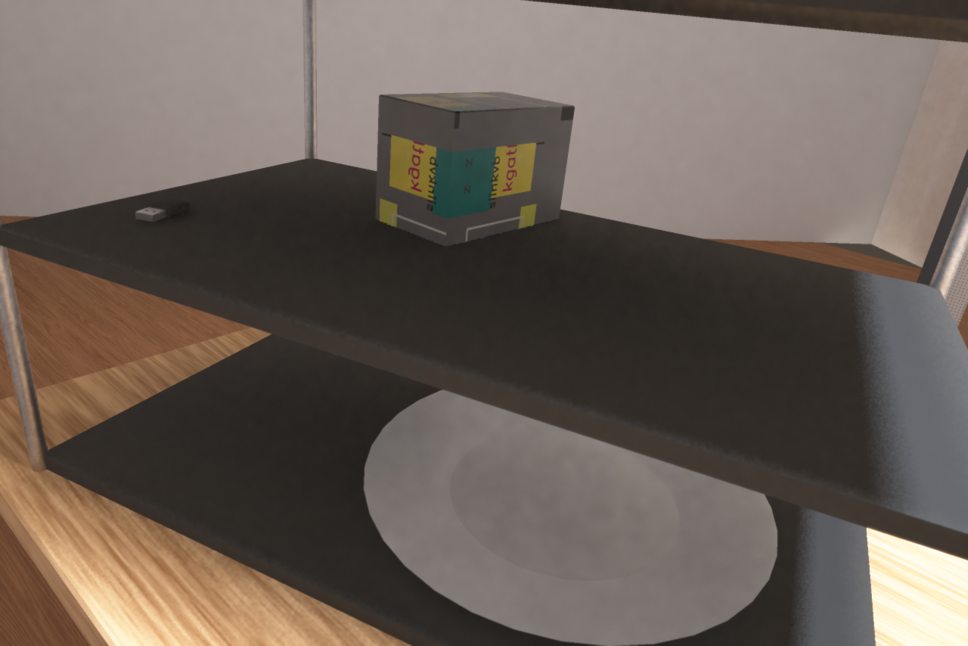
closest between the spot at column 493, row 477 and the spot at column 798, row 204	The spot at column 493, row 477
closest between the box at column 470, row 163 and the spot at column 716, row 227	The box at column 470, row 163
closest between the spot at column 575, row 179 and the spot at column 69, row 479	The spot at column 69, row 479
